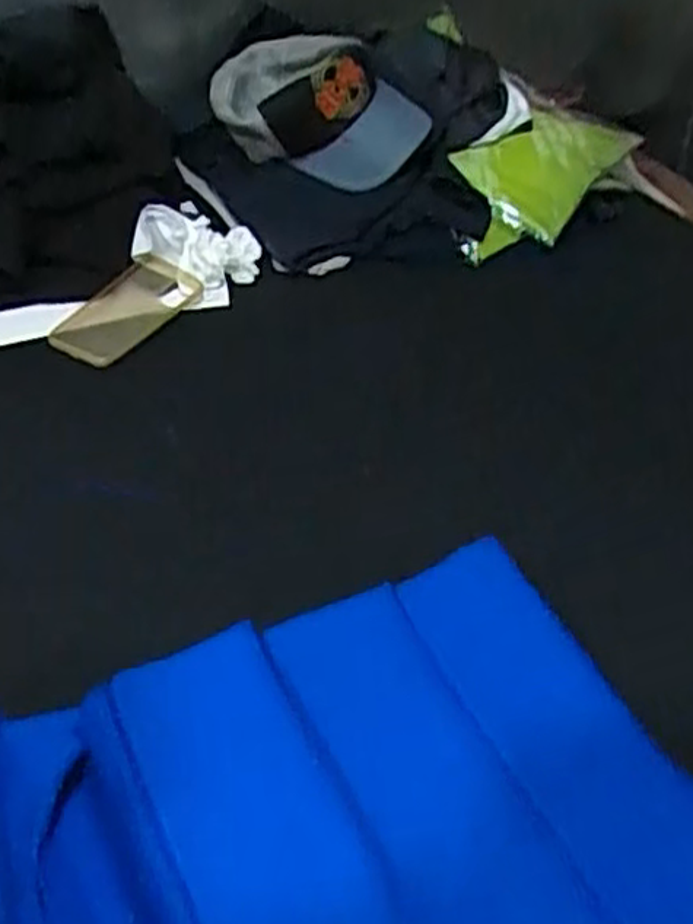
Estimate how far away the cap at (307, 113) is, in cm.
111.0
